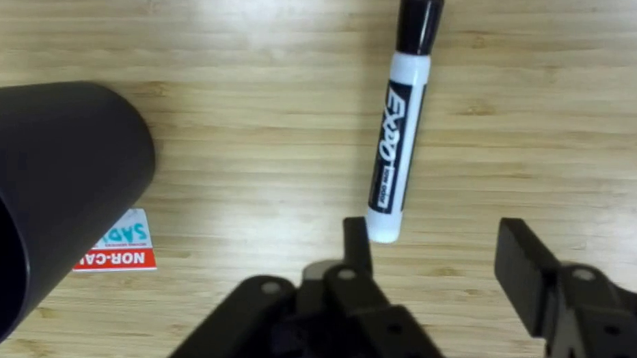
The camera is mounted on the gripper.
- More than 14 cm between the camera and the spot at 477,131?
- Yes.
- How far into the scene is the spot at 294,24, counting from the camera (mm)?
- 240 mm.
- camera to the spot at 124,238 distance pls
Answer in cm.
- 29.1 cm.
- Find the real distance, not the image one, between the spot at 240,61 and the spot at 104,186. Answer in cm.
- 8.7 cm.
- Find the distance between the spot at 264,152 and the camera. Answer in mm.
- 264 mm.
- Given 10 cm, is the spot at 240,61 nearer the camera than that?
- No.
